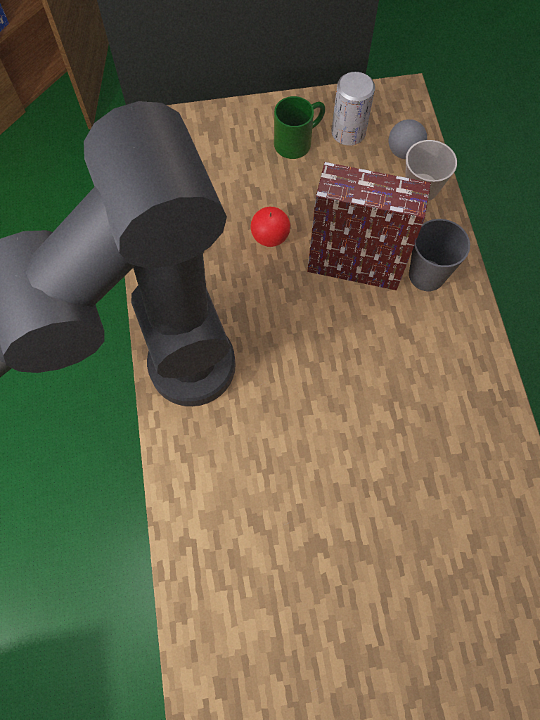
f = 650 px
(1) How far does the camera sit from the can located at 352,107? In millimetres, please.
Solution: 1146 mm
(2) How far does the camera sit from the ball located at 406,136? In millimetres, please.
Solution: 1170 mm
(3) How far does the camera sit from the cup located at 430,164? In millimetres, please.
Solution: 1191 mm
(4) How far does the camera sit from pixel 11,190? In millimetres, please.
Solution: 2021 mm
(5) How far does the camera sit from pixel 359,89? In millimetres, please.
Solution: 1135 mm
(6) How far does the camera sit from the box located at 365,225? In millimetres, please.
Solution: 972 mm
